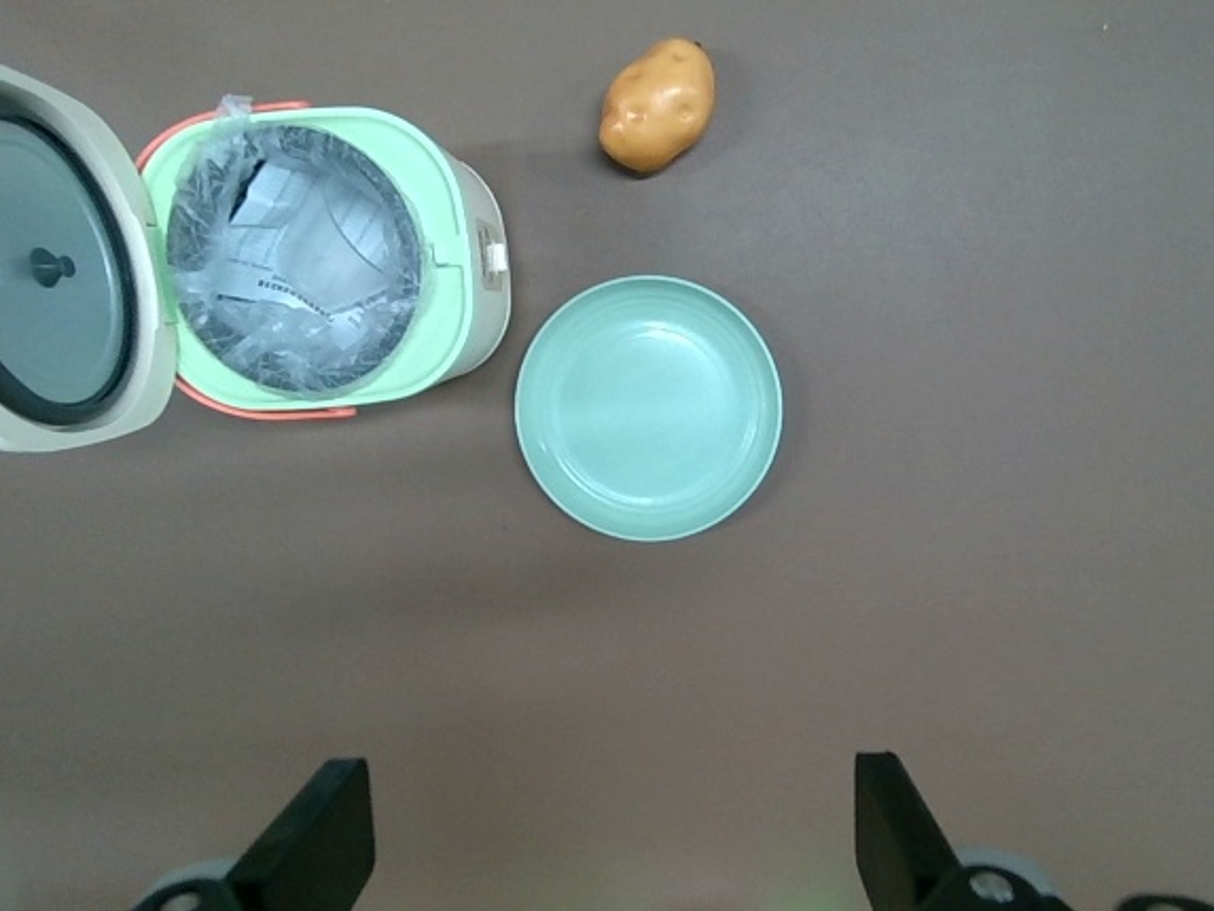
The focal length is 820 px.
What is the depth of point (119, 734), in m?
0.70
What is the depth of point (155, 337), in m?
0.43
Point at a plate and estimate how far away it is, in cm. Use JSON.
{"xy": [647, 384], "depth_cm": 62.1}
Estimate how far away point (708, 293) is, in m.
0.59
